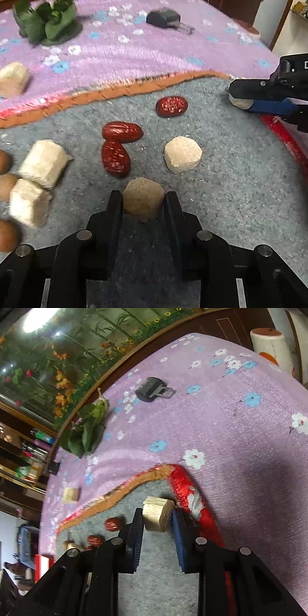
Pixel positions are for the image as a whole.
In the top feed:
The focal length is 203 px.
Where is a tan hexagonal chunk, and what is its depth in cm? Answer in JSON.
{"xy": [144, 200], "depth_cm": 11.7}
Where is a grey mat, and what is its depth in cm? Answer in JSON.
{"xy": [227, 198], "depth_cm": 14.4}
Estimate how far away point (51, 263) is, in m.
0.06
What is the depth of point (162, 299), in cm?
10.2
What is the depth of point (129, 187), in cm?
12.2
